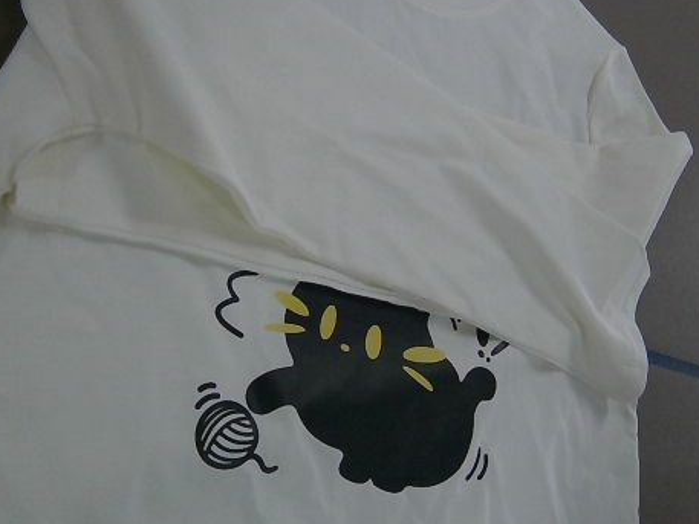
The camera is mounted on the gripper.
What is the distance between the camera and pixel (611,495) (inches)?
The camera is 19.2 inches from pixel (611,495).
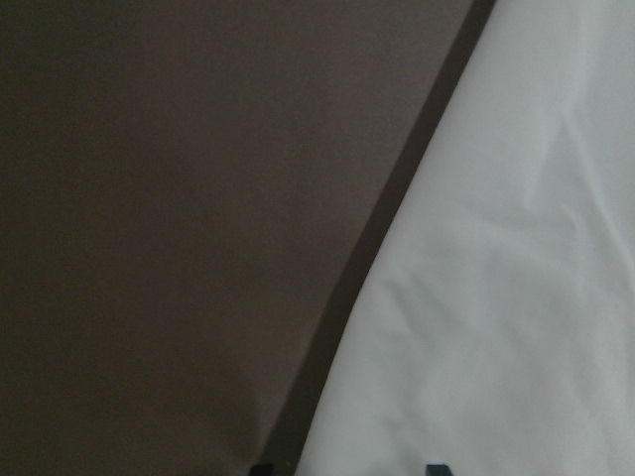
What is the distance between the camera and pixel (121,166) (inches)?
The camera is 5.8 inches from pixel (121,166).
